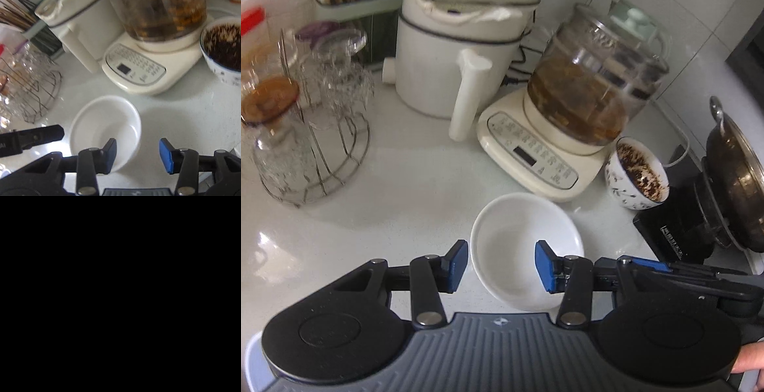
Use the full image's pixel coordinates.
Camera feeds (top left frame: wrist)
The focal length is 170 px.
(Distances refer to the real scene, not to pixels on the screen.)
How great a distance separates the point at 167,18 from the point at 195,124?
0.515ft

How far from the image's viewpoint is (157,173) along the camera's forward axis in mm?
213

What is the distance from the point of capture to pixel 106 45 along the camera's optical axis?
356 millimetres

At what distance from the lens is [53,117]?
1.216 feet

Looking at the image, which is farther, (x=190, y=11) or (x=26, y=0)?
(x=26, y=0)

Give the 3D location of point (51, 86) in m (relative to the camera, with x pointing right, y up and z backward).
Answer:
(-0.187, 0.030, -0.428)

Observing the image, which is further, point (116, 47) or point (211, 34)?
point (116, 47)

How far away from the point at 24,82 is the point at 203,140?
0.38 meters

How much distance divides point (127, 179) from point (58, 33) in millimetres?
315

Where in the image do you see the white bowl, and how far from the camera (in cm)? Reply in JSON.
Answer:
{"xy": [104, 127], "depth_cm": 27.9}

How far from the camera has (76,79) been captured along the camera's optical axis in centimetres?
40.3

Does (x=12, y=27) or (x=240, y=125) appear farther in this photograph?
(x=12, y=27)

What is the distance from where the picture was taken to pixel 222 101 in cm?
22.0

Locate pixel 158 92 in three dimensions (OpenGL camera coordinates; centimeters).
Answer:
(5.7, 0.9, -24.9)

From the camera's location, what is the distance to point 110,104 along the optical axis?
0.26 m

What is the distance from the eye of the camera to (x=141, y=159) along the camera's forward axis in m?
0.23

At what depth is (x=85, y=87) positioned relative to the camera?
36.9 centimetres

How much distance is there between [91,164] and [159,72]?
204mm
